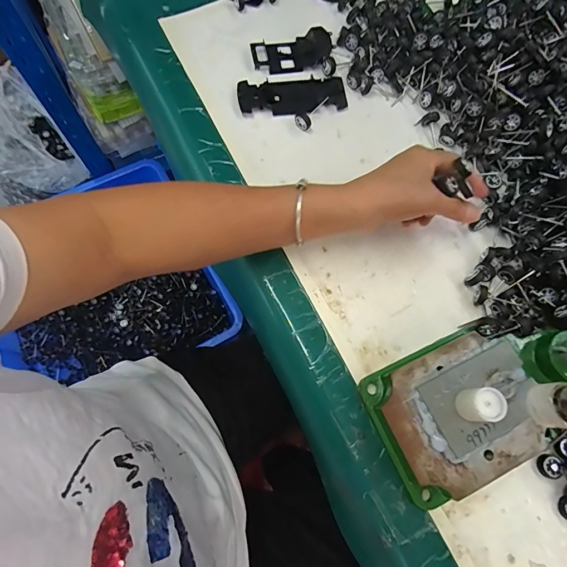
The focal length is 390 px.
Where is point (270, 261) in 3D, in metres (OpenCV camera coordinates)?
(-0.013, -0.022, 0.392)

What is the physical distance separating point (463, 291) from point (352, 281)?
0.378ft

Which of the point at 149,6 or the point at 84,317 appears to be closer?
the point at 149,6

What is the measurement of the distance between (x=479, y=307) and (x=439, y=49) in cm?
30.5

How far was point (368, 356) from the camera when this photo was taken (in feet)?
1.217

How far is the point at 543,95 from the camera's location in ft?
1.381

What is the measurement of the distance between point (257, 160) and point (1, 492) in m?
0.356

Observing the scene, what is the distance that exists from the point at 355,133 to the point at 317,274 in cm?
17.9

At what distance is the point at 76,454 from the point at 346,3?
0.575m

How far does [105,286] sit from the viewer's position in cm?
31.8

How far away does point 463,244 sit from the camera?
41.5 centimetres

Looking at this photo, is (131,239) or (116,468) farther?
(131,239)

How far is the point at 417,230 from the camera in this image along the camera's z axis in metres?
0.415

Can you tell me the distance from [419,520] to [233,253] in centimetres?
27.8

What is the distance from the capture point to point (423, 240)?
1.359 ft

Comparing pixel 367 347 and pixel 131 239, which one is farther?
pixel 367 347

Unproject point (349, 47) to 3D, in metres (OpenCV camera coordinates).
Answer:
(0.081, -0.290, 0.480)

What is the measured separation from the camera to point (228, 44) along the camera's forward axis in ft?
1.529

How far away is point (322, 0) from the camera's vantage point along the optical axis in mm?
517

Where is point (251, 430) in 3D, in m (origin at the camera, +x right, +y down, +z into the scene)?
(-0.049, 0.227, 0.602)

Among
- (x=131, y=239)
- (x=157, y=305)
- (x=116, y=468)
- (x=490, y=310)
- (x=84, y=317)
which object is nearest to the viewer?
(x=116, y=468)

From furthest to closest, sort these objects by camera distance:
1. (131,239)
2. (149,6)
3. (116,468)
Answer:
(149,6) → (131,239) → (116,468)

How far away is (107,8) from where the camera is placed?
510mm
